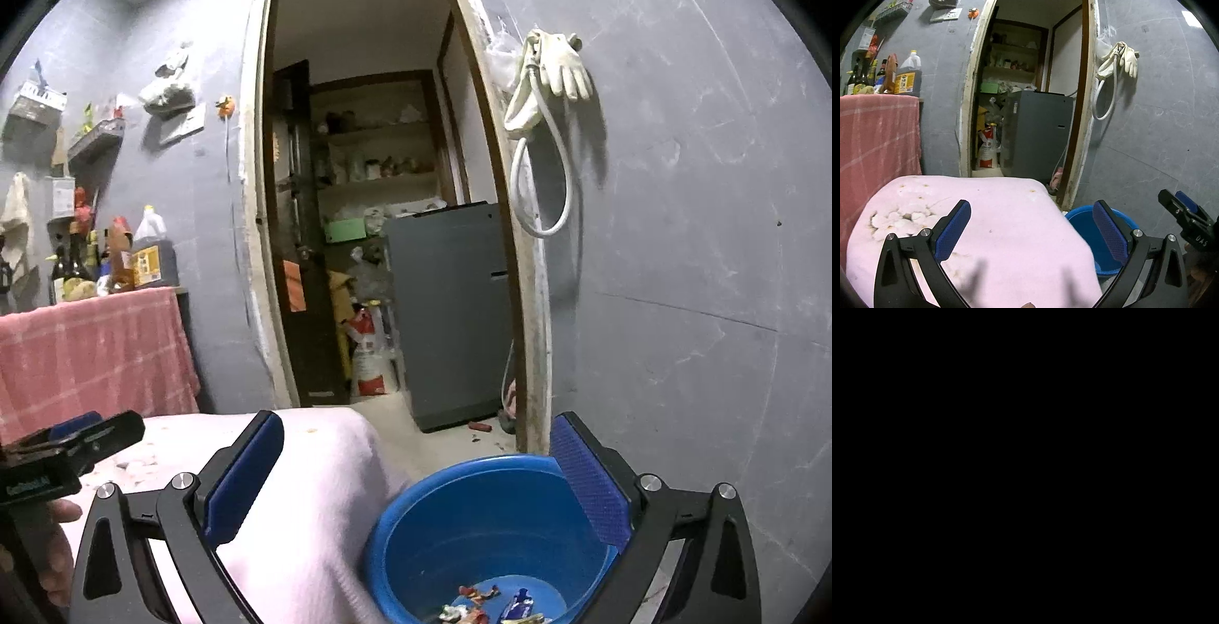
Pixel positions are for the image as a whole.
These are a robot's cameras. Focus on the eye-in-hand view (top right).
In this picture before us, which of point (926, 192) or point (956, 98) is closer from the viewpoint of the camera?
point (926, 192)

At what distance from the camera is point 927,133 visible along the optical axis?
1.905 ft

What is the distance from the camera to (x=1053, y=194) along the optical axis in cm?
127.2

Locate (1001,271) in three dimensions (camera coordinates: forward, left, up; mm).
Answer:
(142, 37, -143)

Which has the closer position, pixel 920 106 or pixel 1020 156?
pixel 920 106

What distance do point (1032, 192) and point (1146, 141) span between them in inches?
25.47

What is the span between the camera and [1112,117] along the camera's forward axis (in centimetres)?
78.1

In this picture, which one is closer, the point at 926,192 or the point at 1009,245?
the point at 1009,245

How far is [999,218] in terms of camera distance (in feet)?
0.82

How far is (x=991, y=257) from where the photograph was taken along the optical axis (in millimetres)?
159

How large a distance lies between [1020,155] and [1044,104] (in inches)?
18.20

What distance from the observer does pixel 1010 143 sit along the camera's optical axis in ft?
4.14

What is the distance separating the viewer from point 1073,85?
1.22m

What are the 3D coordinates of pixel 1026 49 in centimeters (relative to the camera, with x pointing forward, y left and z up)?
(163.3, 4.8, 157.0)

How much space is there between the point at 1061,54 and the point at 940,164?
5.484ft

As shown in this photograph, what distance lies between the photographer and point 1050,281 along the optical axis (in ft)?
0.45

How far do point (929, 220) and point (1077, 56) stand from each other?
156.3 cm
